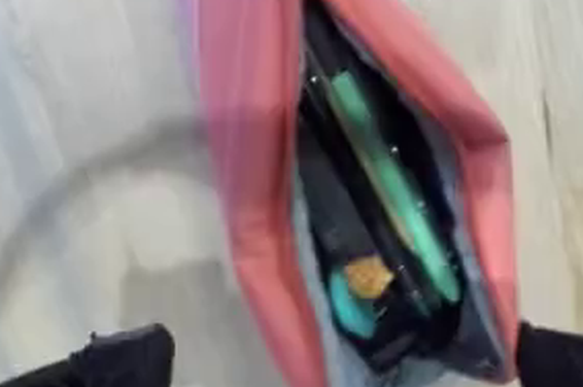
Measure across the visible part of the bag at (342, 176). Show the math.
Actual size ≈ 11.4 cm
Endpoints: (221, 200), (507, 145)
Size in the image = √((507 - 221)² + (200 - 145)²) = 291 px
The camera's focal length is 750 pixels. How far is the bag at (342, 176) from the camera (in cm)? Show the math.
Depth = focal length × actual size / size in the image = 750 × 11.4 / 291 = 29.4 cm
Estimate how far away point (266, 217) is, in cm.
29.5
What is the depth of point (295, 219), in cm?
30.2
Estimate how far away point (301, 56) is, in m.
0.269
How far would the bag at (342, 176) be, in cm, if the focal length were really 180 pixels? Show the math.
Depth = focal length × actual size / size in the image = 180 × 11.4 / 291 = 7.1 cm
